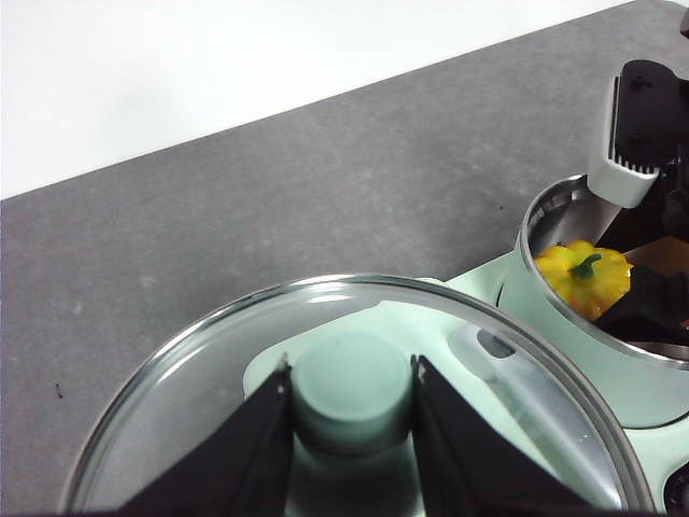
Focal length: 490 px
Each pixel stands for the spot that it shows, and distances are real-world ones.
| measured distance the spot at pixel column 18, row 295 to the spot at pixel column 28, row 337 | 0.05 m |
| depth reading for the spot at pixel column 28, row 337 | 0.43 m |
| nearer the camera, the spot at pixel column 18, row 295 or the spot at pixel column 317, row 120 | the spot at pixel column 18, row 295 |
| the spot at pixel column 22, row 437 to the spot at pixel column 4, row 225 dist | 0.25 m |
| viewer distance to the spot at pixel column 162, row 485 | 0.07 m |
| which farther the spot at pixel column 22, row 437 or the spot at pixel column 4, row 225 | the spot at pixel column 4, row 225 |
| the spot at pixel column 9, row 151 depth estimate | 0.52 m |
